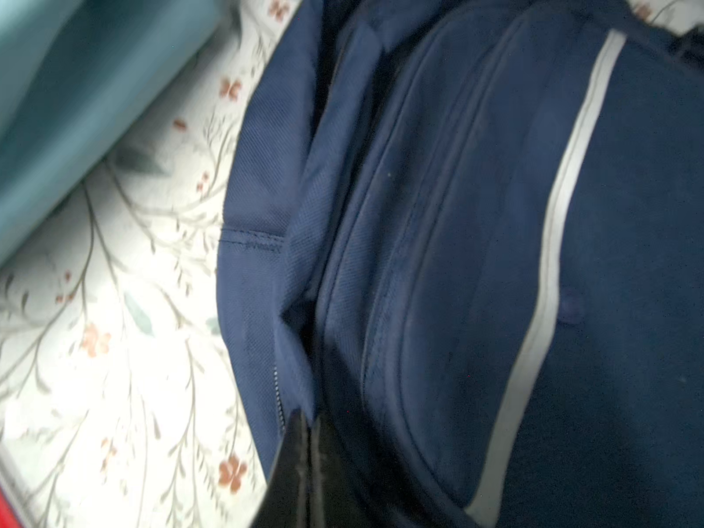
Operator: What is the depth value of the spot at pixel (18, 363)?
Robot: Approx. 4.6 in.
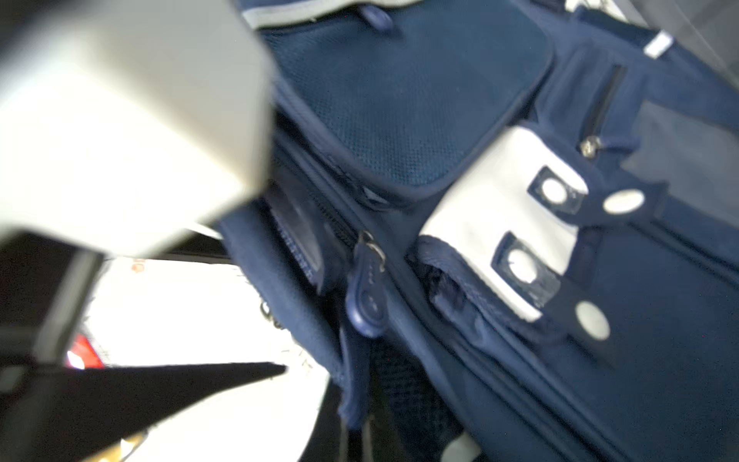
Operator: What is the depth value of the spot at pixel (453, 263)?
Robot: Approx. 3.8 in.
